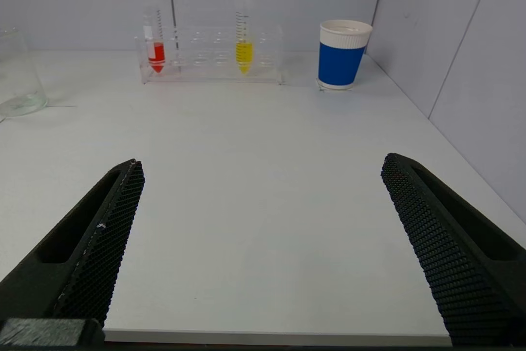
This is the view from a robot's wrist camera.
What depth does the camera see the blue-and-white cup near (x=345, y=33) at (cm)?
46 cm
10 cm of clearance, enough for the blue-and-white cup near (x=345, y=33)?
Yep
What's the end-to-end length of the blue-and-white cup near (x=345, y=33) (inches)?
4 in
